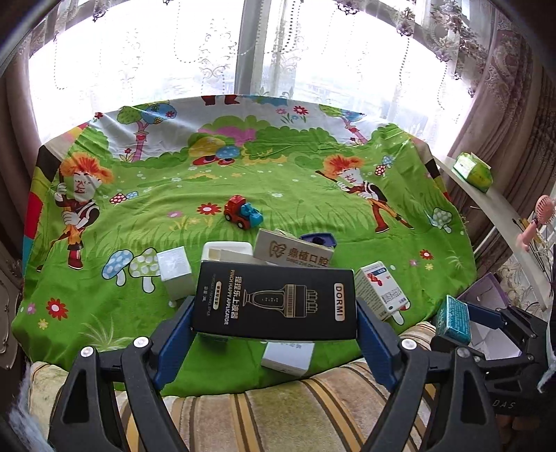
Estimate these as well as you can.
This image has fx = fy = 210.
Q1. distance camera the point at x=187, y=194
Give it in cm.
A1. 35.9 cm

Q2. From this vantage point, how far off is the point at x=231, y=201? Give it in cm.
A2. 31.2 cm

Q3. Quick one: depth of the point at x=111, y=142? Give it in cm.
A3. 35.7 cm

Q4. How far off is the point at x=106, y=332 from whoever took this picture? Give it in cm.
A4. 17.1 cm

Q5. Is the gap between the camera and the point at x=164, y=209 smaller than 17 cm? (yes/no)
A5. no

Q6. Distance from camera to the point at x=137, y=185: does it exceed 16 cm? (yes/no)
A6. yes

